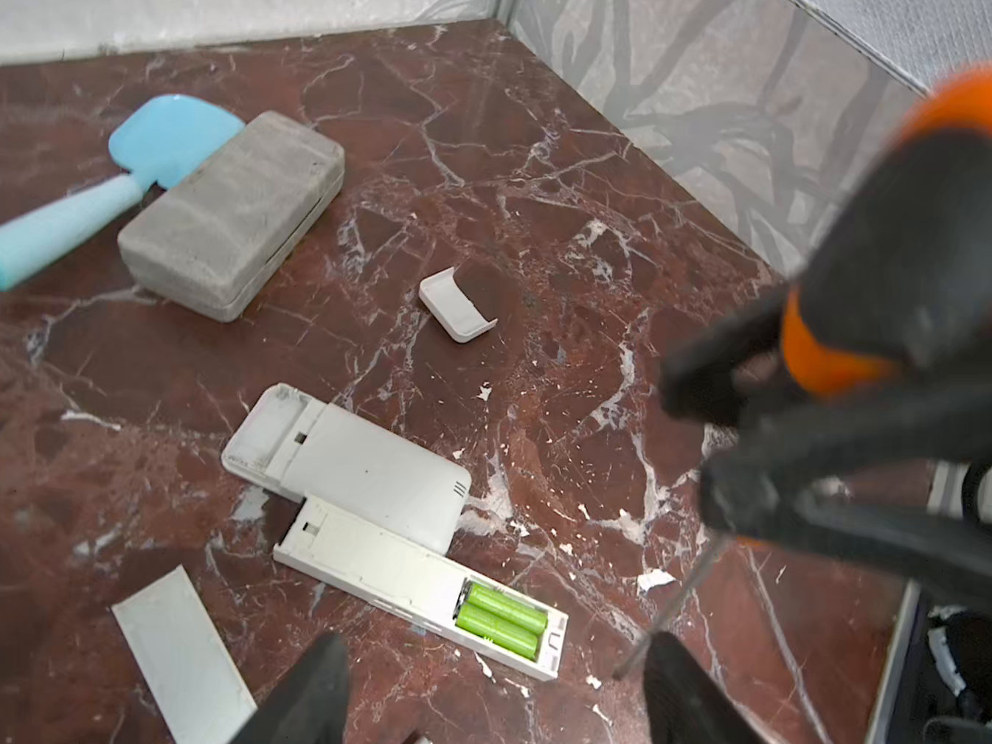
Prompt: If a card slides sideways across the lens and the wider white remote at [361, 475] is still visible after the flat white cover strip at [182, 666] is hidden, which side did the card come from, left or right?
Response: Left

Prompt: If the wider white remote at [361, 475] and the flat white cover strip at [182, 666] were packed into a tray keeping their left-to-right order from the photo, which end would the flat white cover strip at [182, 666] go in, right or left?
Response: Left

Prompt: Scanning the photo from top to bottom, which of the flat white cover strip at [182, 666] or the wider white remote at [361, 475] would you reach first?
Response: The wider white remote

